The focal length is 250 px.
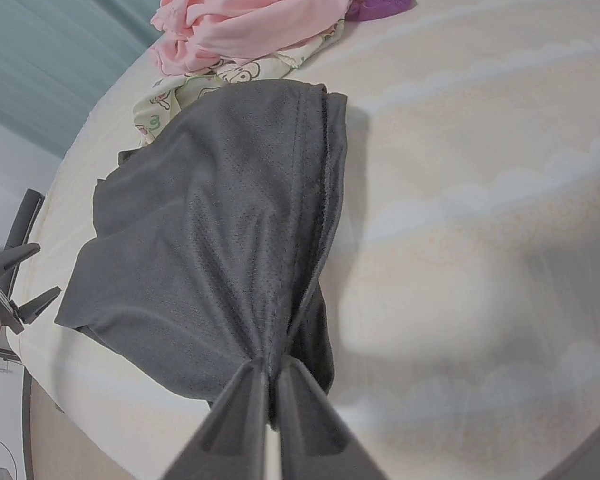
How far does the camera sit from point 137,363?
129 mm

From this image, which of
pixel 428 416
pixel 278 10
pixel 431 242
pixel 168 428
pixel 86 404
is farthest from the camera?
pixel 86 404

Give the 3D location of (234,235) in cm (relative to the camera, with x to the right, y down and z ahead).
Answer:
(-3.0, -0.2, 11.0)

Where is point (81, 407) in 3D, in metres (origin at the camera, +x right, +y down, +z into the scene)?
(-0.231, 0.188, 0.173)

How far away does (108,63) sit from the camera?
3.669 feet

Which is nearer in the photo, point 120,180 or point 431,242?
point 431,242

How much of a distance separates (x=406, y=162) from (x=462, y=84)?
6.5cm

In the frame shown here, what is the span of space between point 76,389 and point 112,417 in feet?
0.339

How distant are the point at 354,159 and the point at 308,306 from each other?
3.26 inches

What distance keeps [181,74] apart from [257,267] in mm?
220

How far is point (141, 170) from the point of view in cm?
18.5

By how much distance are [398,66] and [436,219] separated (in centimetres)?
11.5

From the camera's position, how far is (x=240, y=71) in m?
0.181

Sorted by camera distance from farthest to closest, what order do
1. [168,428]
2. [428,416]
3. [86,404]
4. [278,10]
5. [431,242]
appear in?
[86,404], [278,10], [168,428], [431,242], [428,416]

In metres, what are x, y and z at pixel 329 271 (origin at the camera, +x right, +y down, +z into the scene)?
(0.014, 0.015, 0.118)

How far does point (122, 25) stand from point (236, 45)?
1.668 metres

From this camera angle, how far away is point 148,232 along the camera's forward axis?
0.500ft

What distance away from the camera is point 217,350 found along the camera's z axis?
10.5cm

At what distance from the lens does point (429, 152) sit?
0.115 metres

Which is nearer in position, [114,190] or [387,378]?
[387,378]

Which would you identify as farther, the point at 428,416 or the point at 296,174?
the point at 296,174

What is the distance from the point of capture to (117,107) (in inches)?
22.69

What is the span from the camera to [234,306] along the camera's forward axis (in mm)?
104
